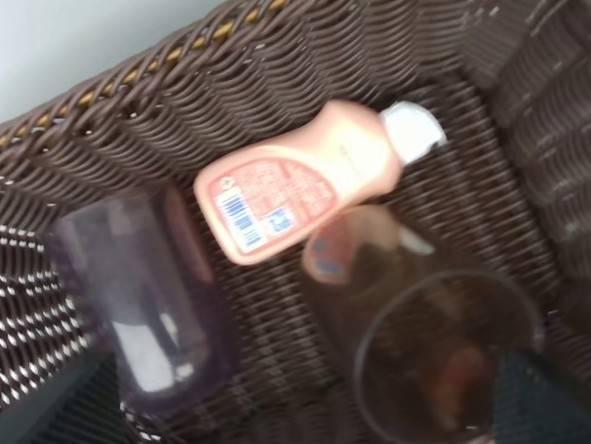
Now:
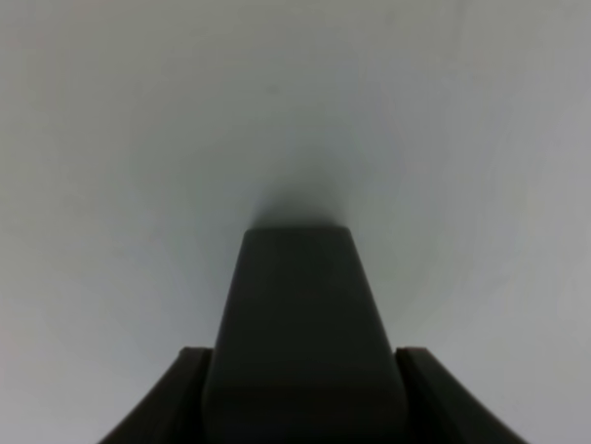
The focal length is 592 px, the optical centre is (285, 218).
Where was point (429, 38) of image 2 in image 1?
out of view
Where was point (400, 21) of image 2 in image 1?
out of view
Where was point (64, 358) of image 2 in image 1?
out of view
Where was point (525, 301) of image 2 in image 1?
out of view
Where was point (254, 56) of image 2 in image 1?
out of view
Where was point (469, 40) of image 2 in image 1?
out of view
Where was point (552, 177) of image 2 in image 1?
out of view
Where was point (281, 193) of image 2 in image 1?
out of view
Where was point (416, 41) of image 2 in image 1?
out of view
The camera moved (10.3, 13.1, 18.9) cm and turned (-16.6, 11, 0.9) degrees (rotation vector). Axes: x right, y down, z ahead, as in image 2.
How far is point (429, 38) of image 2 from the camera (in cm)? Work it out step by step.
Same point in image 1: out of view, so can't triangulate
Depth by eye ≈ 16.6 cm
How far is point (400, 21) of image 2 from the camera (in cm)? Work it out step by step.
Same point in image 1: out of view, so can't triangulate
Depth by eye ≈ 16.4 cm
